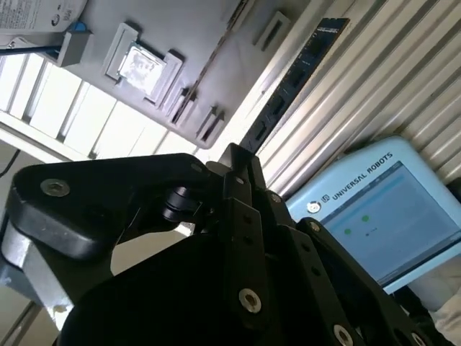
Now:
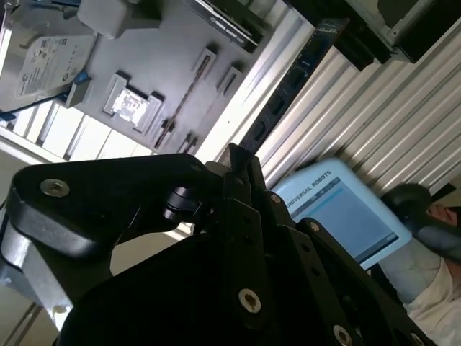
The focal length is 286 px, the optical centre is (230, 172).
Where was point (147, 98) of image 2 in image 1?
[163, 57]
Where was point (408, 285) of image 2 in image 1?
[437, 288]
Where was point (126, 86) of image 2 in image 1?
[136, 41]
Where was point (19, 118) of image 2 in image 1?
[0, 84]
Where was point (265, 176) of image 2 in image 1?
[304, 163]
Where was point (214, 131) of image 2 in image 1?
[245, 103]
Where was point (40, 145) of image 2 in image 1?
[27, 122]
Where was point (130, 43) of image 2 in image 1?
out of view
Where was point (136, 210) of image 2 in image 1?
on the gripper
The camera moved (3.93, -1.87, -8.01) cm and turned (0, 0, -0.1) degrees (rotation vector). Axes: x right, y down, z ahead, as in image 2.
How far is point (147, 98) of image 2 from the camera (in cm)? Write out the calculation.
Match in image 1: (163, 57)
Lens distortion: small
Without the rotation = (163, 57) rotated by (0, 0, 0.1) degrees = (163, 57)
Parallax in y = 57 − 98 = -41 px
Pixels from centre = 57 − 172 = -115 px
Depth = (focal length × move down − pixels from centre × move ahead) / parallax = (286 × (-1.87) − (-115) × (-8.01)) / (-41) = (-534.82 − 921.15) / (-41) = -1455.97 / (-41) = 35.5 cm
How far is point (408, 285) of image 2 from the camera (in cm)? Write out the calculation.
Match in image 1: (437, 288)
Lens distortion: small
Without the rotation = (437, 288) rotated by (0, 0, 0.1) degrees = (437, 288)
Parallax in x = 437 − 408 = 29 px
Pixels from centre = 437 − 230 = 207 px
Depth = (focal length × move right − pixels from centre × move ahead) / parallax = (286 × 3.93 − 207 × (-8.01)) / 29 = (1123.98 − (-1658.07)) / 29 = 2782.05 / 29 = 95.9 cm
